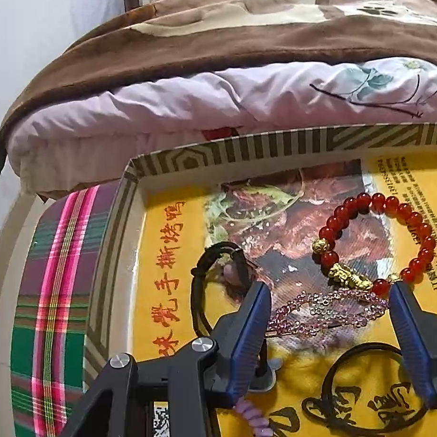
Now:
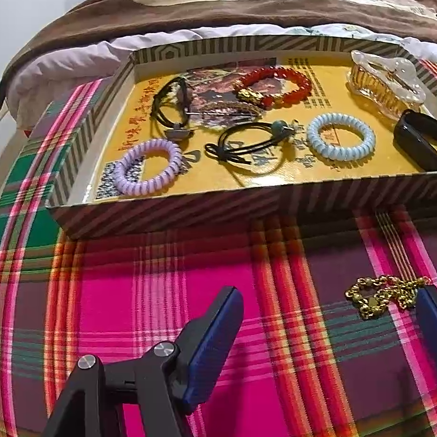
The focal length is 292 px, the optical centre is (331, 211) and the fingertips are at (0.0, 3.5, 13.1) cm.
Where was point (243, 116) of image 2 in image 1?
[347, 327]
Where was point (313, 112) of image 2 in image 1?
out of view
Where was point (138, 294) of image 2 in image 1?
out of view
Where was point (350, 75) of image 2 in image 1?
out of view
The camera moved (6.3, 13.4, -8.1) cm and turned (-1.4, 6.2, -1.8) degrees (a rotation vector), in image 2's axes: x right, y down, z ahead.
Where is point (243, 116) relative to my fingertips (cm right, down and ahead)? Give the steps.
In image 1: (347, 327)
Lens distortion: significant, but it mostly cancels in the depth
With the camera's turn undone = (347, 327) rotated by (1.4, -6.2, 1.8) degrees = (312, 319)
Disparity in y = 319 − 116 = 203 px
Pixels from centre = 319 − 211 = 108 px
Depth = (focal length × move down − pixels from centre × move ahead) ÷ disparity = (292 × 13.4 − 108 × (-8.1)) ÷ 203 = (3912.8 − (-874.8)) ÷ 203 = 4787.6 ÷ 203 = 23.6 cm
Right of the camera ≈ -7.6 cm
Down from the camera ≈ -8.2 cm
Offset = (right, down, depth) − fingertips = (-7.6, -8.2, 23.6) − (0.0, 3.5, 13.1) = (-7.6, -11.7, 10.5) cm
Between the fingers? no
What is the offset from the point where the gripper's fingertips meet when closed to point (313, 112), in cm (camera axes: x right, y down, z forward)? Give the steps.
In image 1: out of view, so can't triangulate
Depth ≈ 24.4 cm
Right of the camera ≈ -1.5 cm
Down from the camera ≈ -8.7 cm
Offset = (right, down, depth) − fingertips = (-1.5, -8.7, 24.4) − (0.0, 3.5, 13.1) = (-1.5, -12.2, 11.3) cm
Between the fingers? no
